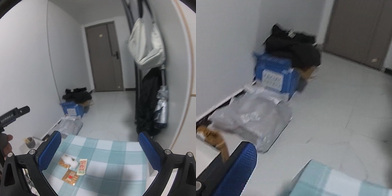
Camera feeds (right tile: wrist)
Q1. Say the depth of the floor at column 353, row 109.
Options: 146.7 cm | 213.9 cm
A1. 146.7 cm

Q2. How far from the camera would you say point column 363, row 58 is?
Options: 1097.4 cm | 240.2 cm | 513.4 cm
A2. 240.2 cm

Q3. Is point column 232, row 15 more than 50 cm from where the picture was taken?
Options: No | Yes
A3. Yes

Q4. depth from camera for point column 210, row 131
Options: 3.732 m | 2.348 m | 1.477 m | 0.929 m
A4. 0.929 m

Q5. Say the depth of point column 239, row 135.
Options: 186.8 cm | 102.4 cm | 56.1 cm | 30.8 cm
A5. 102.4 cm

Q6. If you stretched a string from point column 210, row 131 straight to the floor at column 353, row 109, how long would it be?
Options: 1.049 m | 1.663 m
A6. 1.049 m

